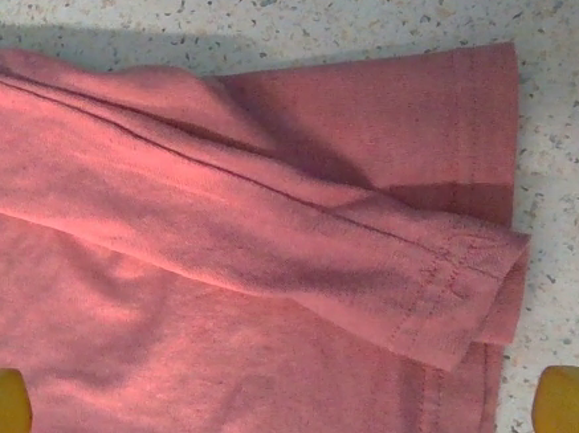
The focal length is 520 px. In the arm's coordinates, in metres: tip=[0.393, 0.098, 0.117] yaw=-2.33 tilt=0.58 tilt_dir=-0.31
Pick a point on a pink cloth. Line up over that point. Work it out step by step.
Pink cloth: at (233, 284)
Where the gripper would land: (350, 316)
Gap right in the image ≈ -0.044 m
Gap up in the image ≈ 0.010 m
Image right, in the arm's axes = (cos(yaw), sin(yaw)) = (cos(-2.33), sin(-2.33)) = (-0.688, -0.725)
Image up, in the arm's axes = (-sin(yaw), cos(yaw)) = (0.725, -0.688)
Move = gap right × image right + gap up × image up = -0.044 × (-0.688, -0.725) + 0.010 × (0.725, -0.688) = (0.038, 0.025) m
New position = tip + move = (0.393, 0.098) + (0.038, 0.025) = (0.431, 0.123) m
Distance to move = √(0.038² + 0.025²) = 0.045 m
Lined up before moving (within 0.02 m)? 0.045 ≥ 0.02, so no
